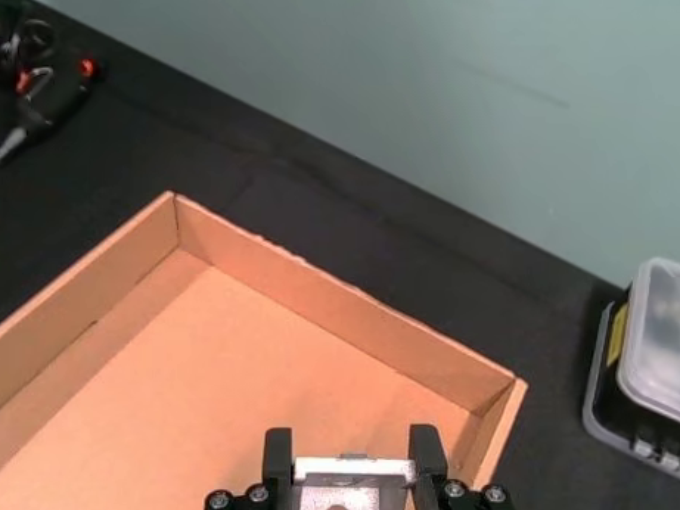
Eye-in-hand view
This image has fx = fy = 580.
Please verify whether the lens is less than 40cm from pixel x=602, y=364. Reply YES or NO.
YES
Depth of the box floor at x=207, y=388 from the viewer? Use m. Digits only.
0.274
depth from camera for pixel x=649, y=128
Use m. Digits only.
0.562
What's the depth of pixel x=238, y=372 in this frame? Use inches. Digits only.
11.2
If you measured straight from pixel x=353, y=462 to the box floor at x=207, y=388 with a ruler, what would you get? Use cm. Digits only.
14.2
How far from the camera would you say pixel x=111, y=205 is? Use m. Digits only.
0.346
